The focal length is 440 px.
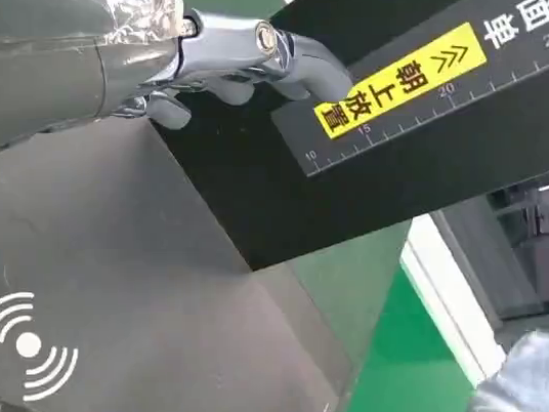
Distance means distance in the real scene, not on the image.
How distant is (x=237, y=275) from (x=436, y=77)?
0.694 feet

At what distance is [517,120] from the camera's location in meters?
0.240

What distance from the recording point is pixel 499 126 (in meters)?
0.245

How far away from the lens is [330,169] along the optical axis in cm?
30.0

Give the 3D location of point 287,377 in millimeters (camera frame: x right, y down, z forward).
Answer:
(10, 145, 368)

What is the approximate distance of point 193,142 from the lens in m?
0.340

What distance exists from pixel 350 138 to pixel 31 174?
19.9cm

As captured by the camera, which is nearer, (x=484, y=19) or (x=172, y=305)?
(x=484, y=19)

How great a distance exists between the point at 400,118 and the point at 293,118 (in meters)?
0.069

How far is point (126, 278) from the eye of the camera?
11.33 inches

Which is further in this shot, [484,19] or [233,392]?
[233,392]

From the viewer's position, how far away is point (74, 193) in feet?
0.915

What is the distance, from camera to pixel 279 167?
31.8cm

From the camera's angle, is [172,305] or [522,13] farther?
[172,305]

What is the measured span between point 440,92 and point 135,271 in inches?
8.69

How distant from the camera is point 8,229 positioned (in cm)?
23.7

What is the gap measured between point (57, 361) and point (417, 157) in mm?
240

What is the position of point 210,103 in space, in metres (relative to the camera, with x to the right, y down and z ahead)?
(-0.047, -0.074, 0.317)

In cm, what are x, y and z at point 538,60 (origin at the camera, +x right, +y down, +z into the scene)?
(12.9, -7.1, 22.4)

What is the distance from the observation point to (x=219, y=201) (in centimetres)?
35.7

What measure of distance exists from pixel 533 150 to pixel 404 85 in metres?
0.077
